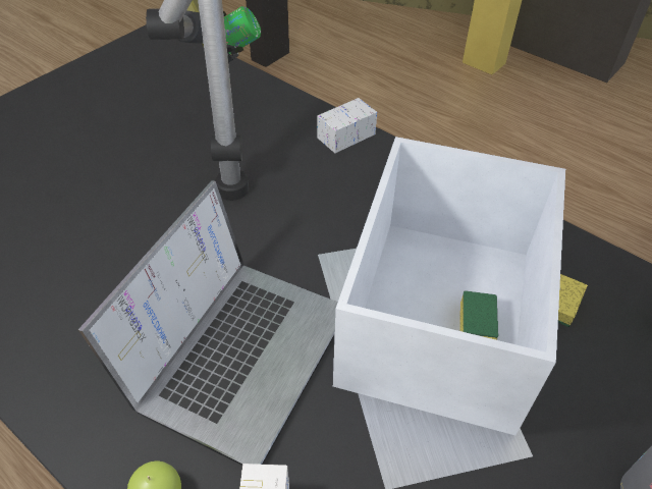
The sponge at x=479, y=314 and the laptop at x=210, y=337 are 47 centimeters apart.
The depth of the box at x=346, y=124 is 140 centimeters.
The distance between the lens and the laptop at x=210, y=337 is 107 centimeters.
From where the picture was taken, the point at x=365, y=121 is about 143 centimeters away.
The point at x=38, y=271 lies at roughly 119 centimeters from the camera.
The distance separating the point at x=548, y=460 and the box at x=346, y=124 is roughly 81 centimeters.
The point at x=322, y=115 lies at a distance from the point at x=365, y=121 of about 10 centimeters.
